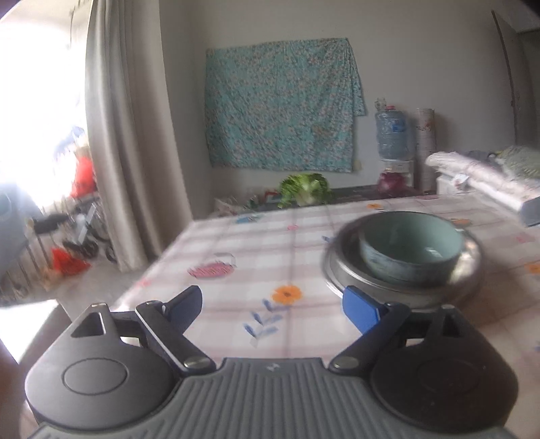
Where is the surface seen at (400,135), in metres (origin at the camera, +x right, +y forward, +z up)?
(1.016, 1.712, 0.749)

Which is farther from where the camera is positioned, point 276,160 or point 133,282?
point 276,160

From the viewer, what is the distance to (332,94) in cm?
184.2

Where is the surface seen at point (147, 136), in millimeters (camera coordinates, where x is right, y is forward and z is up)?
(-868, 1517, 649)

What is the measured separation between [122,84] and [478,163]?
1.84 m

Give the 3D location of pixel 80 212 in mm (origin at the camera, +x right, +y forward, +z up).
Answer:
(-1480, 1531, 138)

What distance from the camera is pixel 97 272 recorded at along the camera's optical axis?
1504mm

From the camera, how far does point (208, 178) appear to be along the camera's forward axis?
2.07m

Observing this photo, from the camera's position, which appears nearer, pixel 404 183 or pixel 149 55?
pixel 404 183

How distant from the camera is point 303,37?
1676 mm

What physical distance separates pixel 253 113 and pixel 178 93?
2.169ft

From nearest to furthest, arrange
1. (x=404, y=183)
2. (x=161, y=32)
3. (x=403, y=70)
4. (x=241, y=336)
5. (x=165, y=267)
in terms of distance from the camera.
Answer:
(x=241, y=336)
(x=165, y=267)
(x=404, y=183)
(x=161, y=32)
(x=403, y=70)

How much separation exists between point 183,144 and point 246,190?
736 millimetres

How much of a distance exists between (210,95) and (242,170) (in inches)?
29.10

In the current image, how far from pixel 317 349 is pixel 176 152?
1.65 metres

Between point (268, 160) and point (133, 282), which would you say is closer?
point (133, 282)

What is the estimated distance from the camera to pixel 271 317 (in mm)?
256

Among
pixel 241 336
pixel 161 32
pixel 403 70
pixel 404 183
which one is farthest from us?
pixel 403 70

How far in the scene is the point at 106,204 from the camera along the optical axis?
4.269ft

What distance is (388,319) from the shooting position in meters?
0.08

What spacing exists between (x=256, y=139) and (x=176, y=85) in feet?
2.67

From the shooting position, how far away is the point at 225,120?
77.99 inches

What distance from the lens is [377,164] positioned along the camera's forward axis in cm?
198.9
